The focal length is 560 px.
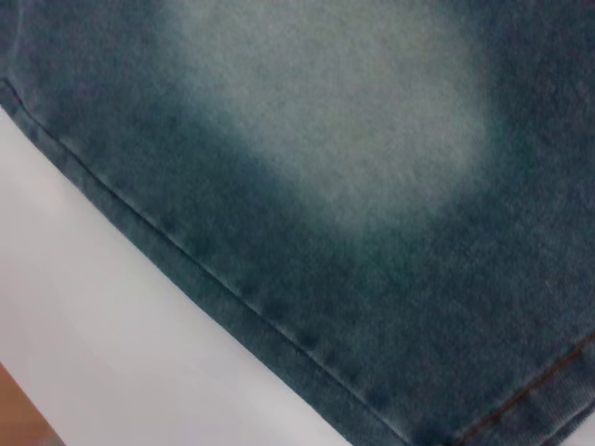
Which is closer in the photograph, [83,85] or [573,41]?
[573,41]

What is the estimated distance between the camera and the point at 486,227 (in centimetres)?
20.3

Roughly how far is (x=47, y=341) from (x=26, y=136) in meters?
0.112

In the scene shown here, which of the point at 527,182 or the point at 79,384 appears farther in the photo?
the point at 79,384

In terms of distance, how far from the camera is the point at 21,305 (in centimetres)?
29.6

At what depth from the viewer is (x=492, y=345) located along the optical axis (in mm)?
197

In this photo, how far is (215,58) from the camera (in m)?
0.262

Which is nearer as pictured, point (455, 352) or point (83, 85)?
point (455, 352)

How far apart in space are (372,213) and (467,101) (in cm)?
5.4

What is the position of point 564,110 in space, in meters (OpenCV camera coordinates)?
(0.090, -0.040, 0.196)

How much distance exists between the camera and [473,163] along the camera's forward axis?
0.207 metres

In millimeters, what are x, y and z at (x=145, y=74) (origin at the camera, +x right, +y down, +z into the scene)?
(-78, -74, 278)

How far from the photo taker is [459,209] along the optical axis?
0.207 m

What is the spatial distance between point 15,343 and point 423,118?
23.4 centimetres

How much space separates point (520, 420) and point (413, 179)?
92mm

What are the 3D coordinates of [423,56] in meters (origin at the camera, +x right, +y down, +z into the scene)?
(0.046, -0.065, 0.220)

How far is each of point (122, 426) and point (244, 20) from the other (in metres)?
0.193

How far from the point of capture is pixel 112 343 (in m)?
0.268

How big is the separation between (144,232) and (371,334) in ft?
0.393

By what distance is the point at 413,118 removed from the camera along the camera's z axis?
0.219 m

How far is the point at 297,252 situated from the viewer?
0.233 m
